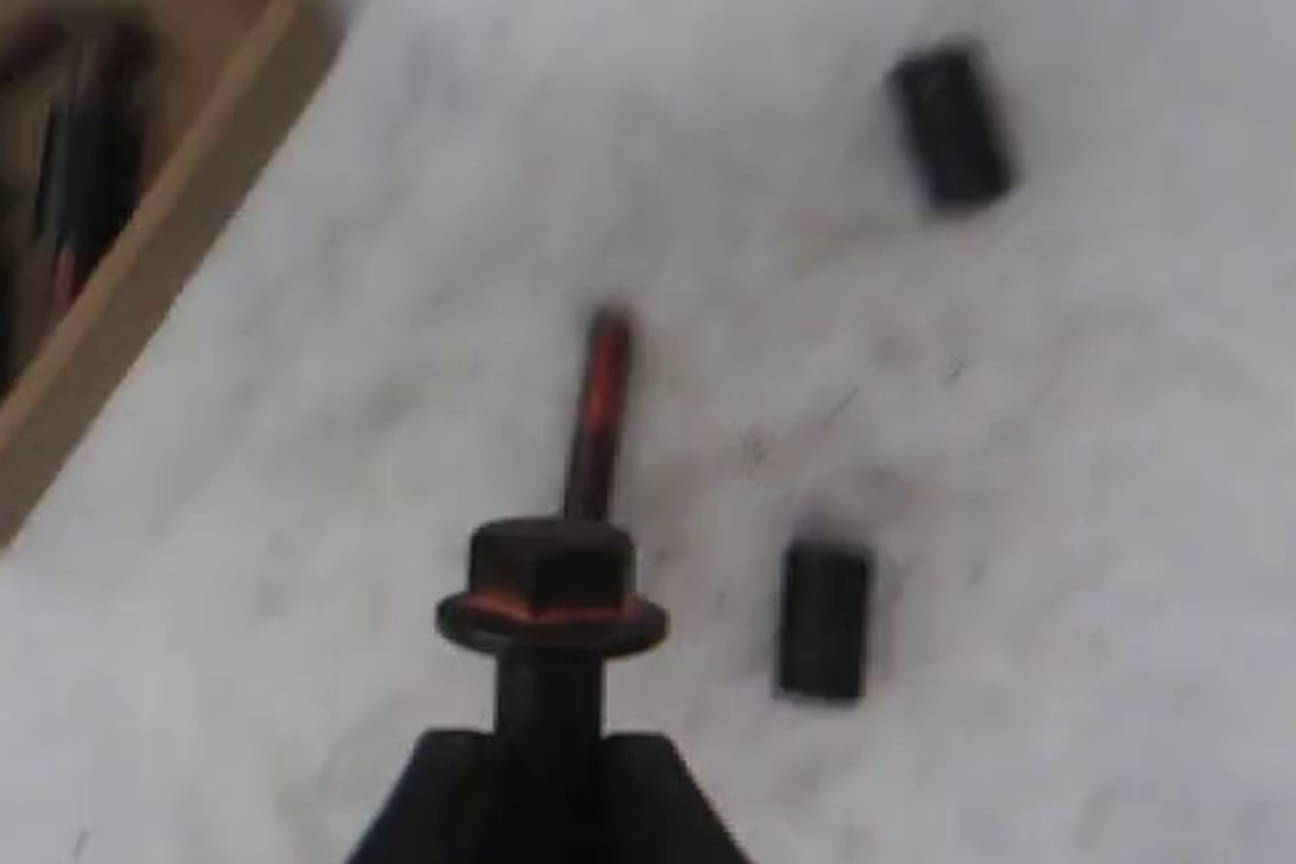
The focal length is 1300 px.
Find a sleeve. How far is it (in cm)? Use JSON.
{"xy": [820, 621], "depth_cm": 26.8}
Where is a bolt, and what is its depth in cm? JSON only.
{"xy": [555, 592], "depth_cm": 11.1}
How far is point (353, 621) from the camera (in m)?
0.29
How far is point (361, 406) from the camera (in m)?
0.29
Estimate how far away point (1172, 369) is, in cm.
28.0
